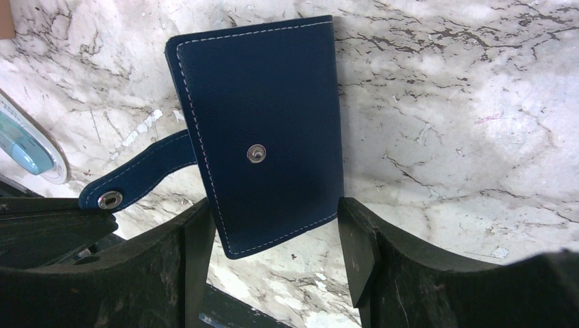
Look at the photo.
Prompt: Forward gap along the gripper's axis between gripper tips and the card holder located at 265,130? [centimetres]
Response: 1.4

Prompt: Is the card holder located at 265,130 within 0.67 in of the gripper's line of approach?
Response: No

